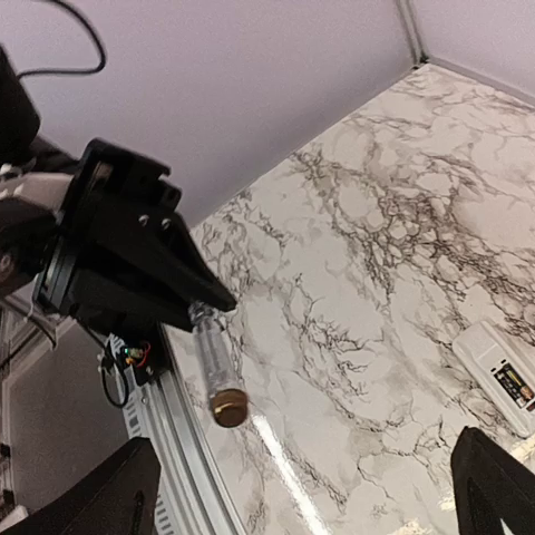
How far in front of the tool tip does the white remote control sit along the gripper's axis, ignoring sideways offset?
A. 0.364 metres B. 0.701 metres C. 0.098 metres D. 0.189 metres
D.

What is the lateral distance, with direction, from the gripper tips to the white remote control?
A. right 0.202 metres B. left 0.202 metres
A.

